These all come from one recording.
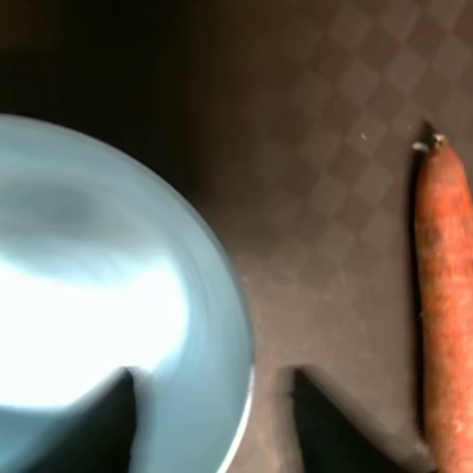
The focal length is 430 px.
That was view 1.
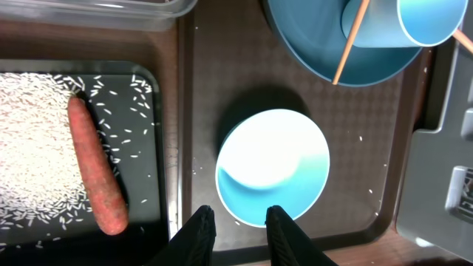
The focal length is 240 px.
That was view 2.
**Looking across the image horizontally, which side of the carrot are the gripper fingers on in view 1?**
left

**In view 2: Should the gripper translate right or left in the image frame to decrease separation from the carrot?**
left

